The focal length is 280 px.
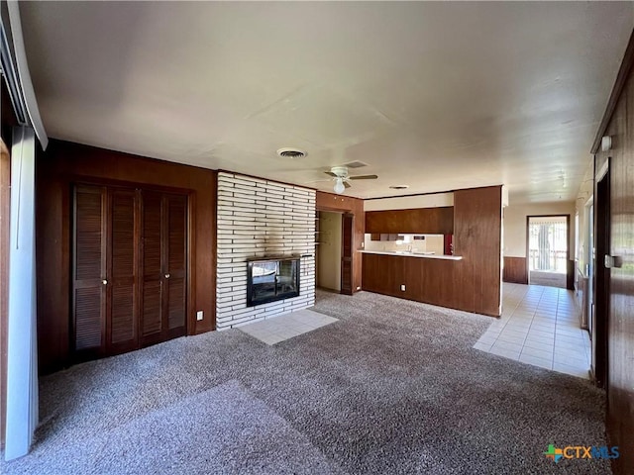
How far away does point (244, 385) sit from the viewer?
2689 mm

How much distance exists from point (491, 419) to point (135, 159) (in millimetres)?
4461

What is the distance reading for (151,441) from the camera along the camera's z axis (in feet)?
6.46

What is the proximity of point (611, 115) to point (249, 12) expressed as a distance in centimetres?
242

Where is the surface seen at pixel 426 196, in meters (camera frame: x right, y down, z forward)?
(2.38, -0.89, 6.13)

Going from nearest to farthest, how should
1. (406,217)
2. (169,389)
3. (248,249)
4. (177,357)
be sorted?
(169,389) → (177,357) → (248,249) → (406,217)

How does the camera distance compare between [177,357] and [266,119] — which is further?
[177,357]

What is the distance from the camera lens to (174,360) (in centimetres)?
319

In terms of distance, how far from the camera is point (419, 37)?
128cm

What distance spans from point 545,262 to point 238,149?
10.2 metres

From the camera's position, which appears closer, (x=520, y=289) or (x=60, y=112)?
(x=60, y=112)

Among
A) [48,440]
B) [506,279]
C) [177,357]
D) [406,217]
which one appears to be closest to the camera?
[48,440]

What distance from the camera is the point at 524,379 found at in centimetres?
284

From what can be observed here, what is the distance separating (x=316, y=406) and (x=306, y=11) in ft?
8.67

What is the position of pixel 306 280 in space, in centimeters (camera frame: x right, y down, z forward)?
(-20, 84, 550)

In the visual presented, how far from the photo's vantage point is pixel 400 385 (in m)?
2.70

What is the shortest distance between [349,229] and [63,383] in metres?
5.51

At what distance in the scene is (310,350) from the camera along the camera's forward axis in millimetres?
3486

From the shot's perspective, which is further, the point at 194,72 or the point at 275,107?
the point at 275,107

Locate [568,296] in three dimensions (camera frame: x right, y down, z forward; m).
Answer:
(5.93, 1.39, 6.65)

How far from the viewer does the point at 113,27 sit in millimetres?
1271

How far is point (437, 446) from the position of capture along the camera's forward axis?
6.32ft

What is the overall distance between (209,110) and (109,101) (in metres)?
0.67
